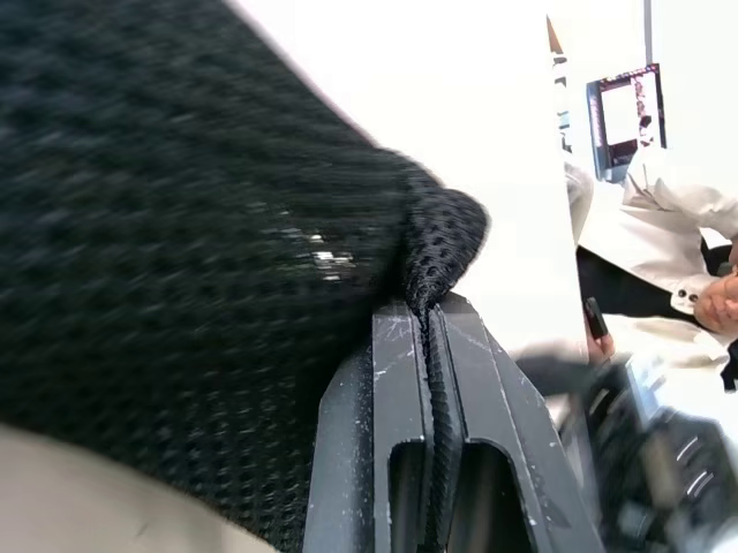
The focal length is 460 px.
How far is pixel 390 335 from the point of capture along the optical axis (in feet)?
0.227

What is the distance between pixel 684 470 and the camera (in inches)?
5.11

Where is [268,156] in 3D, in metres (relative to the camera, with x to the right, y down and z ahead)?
(-0.016, -0.019, 0.071)

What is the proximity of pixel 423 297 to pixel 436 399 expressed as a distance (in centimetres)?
1.9

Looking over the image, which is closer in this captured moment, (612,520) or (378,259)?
(378,259)

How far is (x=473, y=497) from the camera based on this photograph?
0.059m

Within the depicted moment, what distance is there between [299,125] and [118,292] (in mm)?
38

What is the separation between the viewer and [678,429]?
134 mm

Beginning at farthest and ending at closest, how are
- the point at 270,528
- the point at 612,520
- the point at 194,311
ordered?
1. the point at 612,520
2. the point at 270,528
3. the point at 194,311

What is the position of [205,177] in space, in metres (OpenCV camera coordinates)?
(-0.023, -0.014, 0.065)

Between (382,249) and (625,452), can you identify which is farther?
(625,452)

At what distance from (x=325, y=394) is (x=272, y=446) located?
0.087 feet

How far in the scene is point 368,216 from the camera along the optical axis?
0.271 feet

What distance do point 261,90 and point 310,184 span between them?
16 mm

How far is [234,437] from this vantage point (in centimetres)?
8.0

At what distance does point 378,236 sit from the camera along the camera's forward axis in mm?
83

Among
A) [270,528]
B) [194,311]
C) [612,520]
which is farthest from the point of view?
[612,520]

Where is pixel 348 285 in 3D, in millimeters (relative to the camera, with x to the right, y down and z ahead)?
(-3, 1, 78)

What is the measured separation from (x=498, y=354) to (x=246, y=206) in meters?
0.044

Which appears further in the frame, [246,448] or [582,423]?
[582,423]

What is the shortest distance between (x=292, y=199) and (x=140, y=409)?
0.133ft

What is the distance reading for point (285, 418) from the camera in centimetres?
8.3

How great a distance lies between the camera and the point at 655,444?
13.4 centimetres
